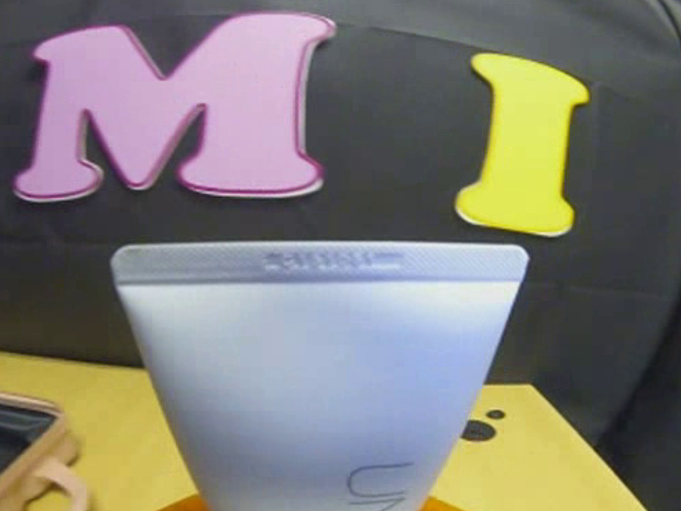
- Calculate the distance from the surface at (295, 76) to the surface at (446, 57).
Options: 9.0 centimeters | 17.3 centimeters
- 17.3 centimeters
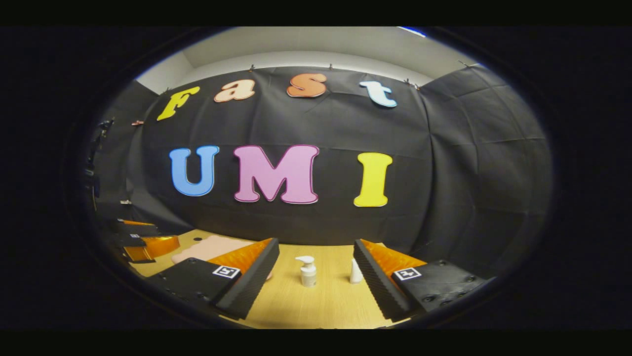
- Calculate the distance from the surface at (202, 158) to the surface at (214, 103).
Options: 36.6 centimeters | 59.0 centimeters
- 36.6 centimeters
